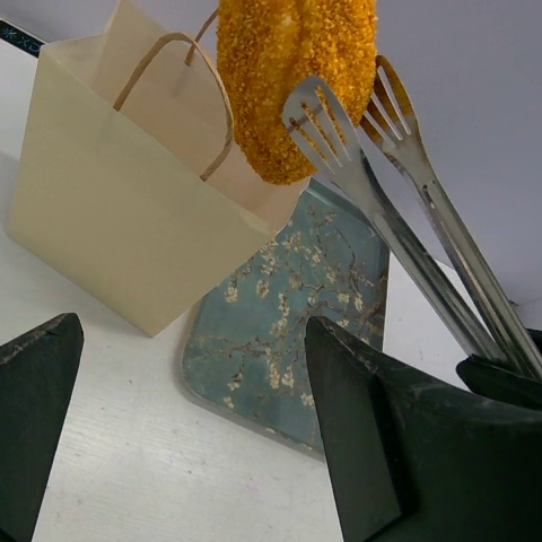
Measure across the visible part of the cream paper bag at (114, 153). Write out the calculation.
Real size ≈ 21.7 cm
Edge pixels: (38, 62), (220, 279)
Size in pixels = √((220 − 38)² + (279 − 62)²) = 283 px
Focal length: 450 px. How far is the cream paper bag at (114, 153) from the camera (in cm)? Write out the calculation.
Distance from the camera = focal length × real size ÷ size in pixels = 450 × 21.7 ÷ 283 = 34.5 cm
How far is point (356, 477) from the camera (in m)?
0.098
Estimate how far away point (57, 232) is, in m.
0.457
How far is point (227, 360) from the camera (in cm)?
57.5
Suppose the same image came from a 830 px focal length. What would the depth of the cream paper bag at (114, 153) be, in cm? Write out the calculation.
Distance from the camera = focal length × real size ÷ size in pixels = 830 × 21.7 ÷ 283 = 63.6 cm
